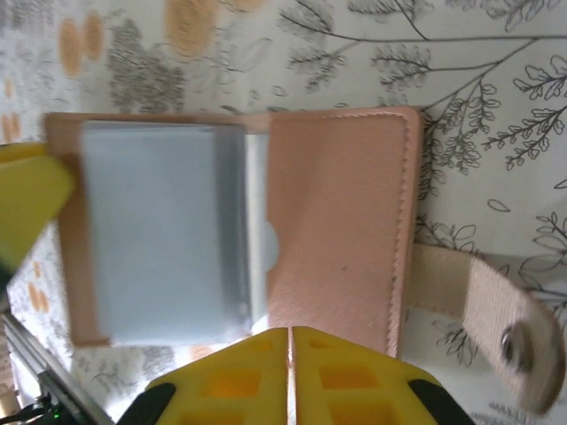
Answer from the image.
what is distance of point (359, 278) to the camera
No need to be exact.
5 inches
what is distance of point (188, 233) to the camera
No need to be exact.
6 inches
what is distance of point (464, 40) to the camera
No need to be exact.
4 inches
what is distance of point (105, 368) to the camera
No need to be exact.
12 inches
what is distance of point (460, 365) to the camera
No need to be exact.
4 inches
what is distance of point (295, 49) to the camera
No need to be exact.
5 inches
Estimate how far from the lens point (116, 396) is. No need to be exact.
12 inches
